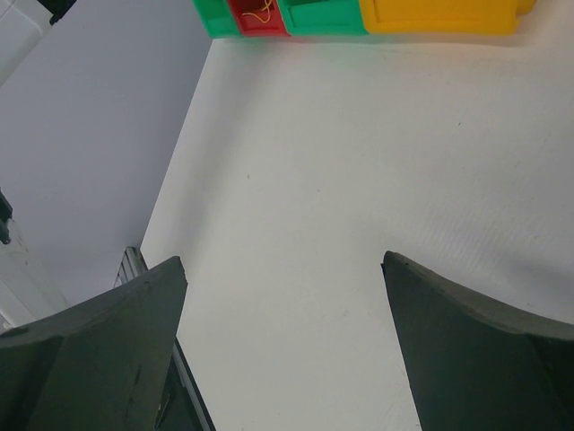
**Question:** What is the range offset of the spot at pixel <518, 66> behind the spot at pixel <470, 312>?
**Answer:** The camera's distance to the spot at pixel <518, 66> is greater than its distance to the spot at pixel <470, 312> by 5.5 inches.

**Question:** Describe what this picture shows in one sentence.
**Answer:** A dark two-fingered gripper is held over a mostly empty white surface, with a row of green, red and yellow plastic containers along the far edge.

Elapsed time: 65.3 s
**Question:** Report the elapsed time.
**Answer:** The elapsed time is 65.3 seconds.

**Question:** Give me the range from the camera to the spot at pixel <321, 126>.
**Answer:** Along the camera's viewing axis, the spot at pixel <321, 126> is 14.2 inches out.

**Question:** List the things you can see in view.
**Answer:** There are two dark gripper fingers, a pale tabletop, and green, red and yellow plastic bins.

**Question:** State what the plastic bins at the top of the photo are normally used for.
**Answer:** Storing and sorting small items.

